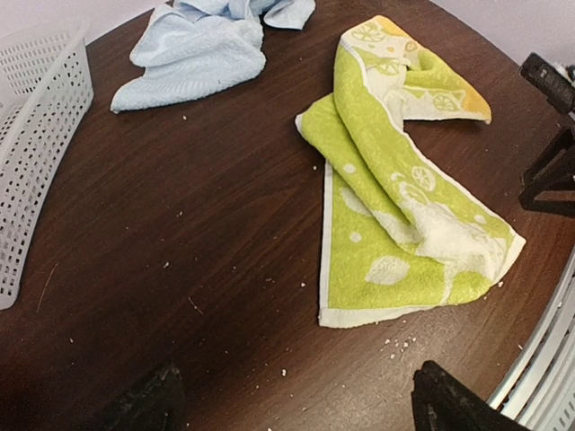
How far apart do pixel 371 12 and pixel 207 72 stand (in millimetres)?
295

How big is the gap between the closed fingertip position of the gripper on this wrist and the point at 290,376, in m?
0.137

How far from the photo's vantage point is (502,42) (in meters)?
0.389

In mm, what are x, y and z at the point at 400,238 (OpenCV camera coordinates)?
(87, 11, 241)

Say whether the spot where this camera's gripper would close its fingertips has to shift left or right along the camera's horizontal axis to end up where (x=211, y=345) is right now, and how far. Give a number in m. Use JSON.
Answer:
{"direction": "left", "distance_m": 0.067}

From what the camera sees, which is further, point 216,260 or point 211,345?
point 216,260

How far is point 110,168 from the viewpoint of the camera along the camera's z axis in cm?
27.3

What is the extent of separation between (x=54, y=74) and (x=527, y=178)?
1.512ft

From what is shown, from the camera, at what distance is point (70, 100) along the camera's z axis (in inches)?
9.83

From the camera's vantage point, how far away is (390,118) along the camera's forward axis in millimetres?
287

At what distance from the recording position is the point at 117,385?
0.201 metres

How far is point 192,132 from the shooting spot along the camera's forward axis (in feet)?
0.952

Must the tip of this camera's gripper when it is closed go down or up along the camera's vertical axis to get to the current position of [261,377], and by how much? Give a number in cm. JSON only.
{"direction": "down", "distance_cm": 6.5}

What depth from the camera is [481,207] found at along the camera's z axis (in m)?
0.270

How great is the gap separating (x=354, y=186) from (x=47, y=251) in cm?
31.1

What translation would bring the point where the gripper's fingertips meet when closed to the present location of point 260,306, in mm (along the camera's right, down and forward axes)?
(-29, 12, 140)

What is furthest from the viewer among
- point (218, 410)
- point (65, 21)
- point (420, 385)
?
point (65, 21)

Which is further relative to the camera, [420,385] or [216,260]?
[216,260]

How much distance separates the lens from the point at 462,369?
217mm

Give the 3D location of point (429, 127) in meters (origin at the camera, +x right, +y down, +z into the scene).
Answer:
(0.153, -0.111, 0.307)

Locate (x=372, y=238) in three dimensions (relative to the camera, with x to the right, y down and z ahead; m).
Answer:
(0.066, 0.011, 0.252)

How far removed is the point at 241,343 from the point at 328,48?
35.6 centimetres

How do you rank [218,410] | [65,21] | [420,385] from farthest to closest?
[65,21]
[218,410]
[420,385]

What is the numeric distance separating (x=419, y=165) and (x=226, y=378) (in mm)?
260

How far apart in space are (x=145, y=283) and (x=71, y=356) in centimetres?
10.6

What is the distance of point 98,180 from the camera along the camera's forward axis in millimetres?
267

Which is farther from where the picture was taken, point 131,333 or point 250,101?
point 250,101
